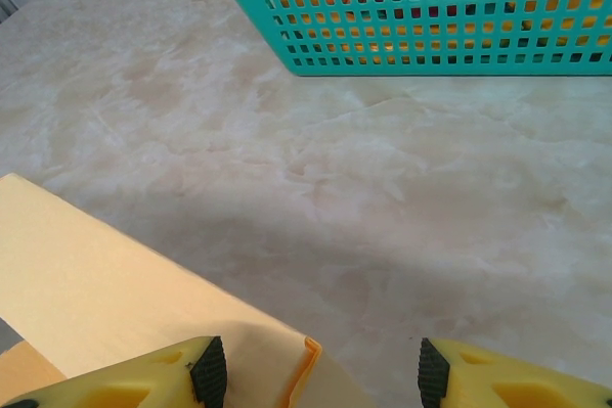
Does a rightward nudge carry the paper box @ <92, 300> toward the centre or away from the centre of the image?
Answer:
Toward the centre.
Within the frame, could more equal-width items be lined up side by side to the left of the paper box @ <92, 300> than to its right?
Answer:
No.
